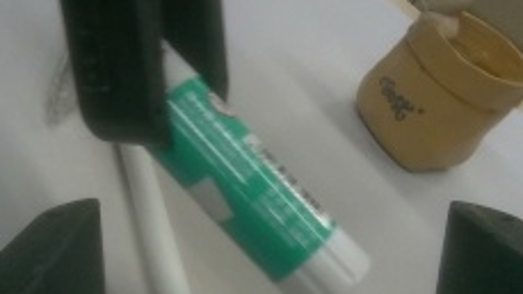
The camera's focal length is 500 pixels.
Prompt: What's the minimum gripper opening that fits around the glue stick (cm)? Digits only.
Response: 2.3

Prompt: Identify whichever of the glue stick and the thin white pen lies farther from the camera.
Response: thin white pen

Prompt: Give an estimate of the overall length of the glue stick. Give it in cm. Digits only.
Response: 6.6

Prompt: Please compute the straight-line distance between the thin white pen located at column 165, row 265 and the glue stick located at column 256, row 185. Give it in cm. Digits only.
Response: 8.1

